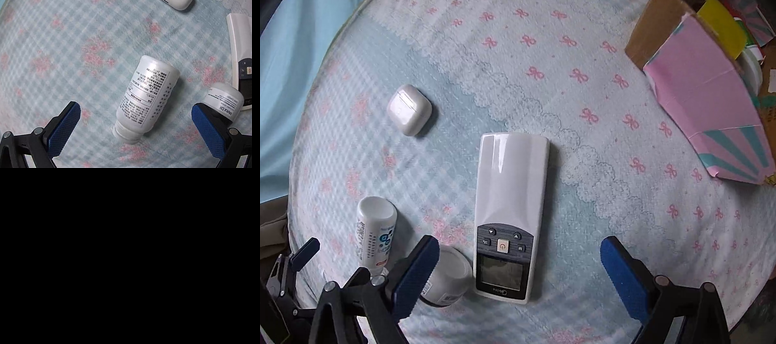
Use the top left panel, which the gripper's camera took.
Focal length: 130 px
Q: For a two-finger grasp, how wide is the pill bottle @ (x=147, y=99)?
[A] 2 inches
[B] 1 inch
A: A
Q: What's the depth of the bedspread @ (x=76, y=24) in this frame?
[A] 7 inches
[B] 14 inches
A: A
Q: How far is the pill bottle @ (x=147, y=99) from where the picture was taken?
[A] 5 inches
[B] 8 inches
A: A
